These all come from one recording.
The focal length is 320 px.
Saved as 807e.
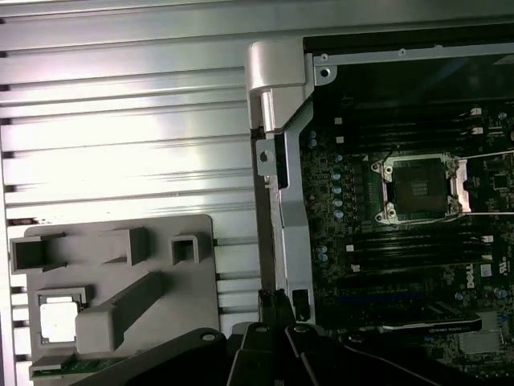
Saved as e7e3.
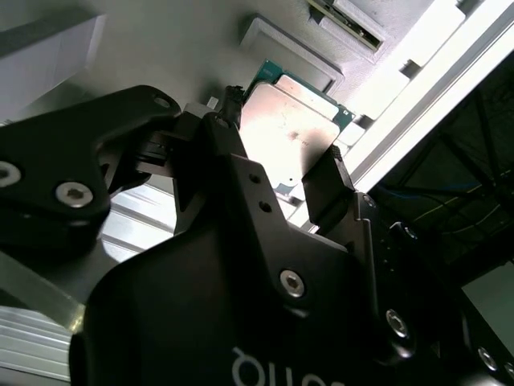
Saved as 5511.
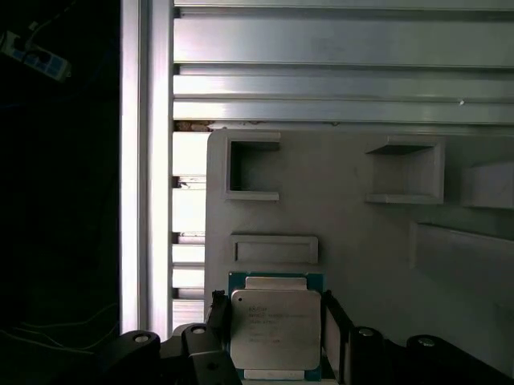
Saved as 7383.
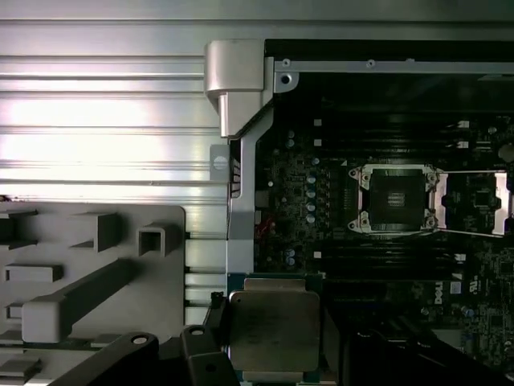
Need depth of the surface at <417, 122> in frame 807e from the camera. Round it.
0.35 metres
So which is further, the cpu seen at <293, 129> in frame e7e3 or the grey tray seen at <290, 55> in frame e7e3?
the grey tray
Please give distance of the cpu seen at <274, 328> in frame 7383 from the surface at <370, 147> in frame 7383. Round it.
0.25 metres
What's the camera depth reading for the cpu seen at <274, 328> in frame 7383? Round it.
0.14 metres
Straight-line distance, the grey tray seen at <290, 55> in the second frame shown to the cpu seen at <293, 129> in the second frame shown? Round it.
0.05 metres
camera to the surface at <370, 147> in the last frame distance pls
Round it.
0.34 metres
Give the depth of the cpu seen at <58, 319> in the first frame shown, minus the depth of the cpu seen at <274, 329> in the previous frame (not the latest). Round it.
0.20 metres
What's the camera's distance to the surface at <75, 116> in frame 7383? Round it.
0.36 metres
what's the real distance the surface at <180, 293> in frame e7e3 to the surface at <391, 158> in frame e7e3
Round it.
0.20 metres
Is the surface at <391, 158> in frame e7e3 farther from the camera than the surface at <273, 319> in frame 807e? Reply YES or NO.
YES
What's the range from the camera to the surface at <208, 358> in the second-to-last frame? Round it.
0.09 metres
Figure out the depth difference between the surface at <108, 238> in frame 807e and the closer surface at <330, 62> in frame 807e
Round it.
0.16 metres
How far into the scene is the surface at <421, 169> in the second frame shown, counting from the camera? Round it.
1.19 metres
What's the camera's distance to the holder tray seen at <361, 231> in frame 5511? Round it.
0.22 metres
